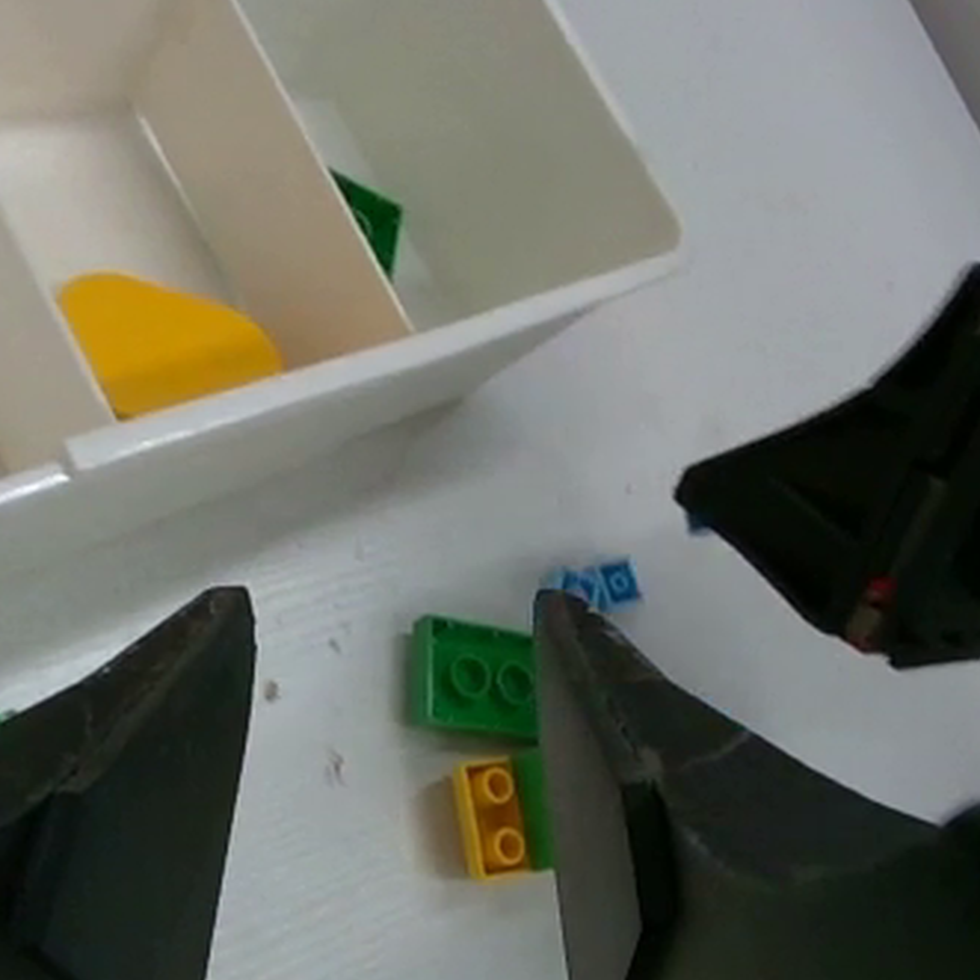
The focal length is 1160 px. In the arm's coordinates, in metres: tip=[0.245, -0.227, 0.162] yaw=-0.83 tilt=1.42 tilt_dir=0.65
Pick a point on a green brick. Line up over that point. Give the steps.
Green brick: pixel (469, 670)
Spot straight below the gripper: (85, 844)
Error right in the picture ≈ 0.101 m
Error up in the picture ≈ 0.058 m
Picture right, in the arm's axes = (cos(yaw), sin(yaw)) = (cos(-0.83), sin(-0.83)) = (0.675, -0.738)
Picture up, in the arm's axes = (-sin(yaw), cos(yaw)) = (0.738, 0.675)
Move = error right × picture right + error up × picture up = 0.101 × (0.675, -0.738) + 0.058 × (0.738, 0.675) = (0.111, -0.035) m
Goal = tip + move = (0.245, -0.227) + (0.111, -0.035) = (0.356, -0.262) m
Length of the move = √(0.111² + (-0.035)²) = 0.116 m
Lined up already (within 0.02 m)? 0.116 ≥ 0.02, so no
